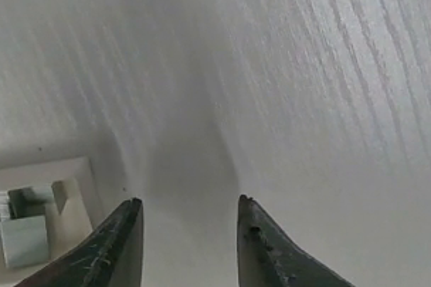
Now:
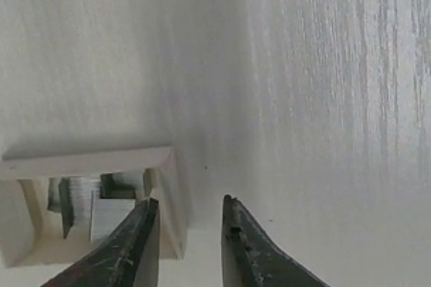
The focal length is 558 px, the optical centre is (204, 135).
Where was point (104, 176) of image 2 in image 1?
moved
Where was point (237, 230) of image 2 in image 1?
on the gripper
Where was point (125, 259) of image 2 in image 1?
on the gripper
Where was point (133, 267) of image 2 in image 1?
on the gripper
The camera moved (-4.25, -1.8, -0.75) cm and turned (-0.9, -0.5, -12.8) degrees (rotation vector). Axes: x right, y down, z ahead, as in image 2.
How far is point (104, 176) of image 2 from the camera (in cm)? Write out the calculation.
Match in image 1: it moved, so can't triangulate
Depth ≈ 16.0 cm
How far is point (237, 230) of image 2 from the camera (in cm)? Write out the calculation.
Match in image 1: it moves with the camera, so can't triangulate
Depth ≈ 11.7 cm
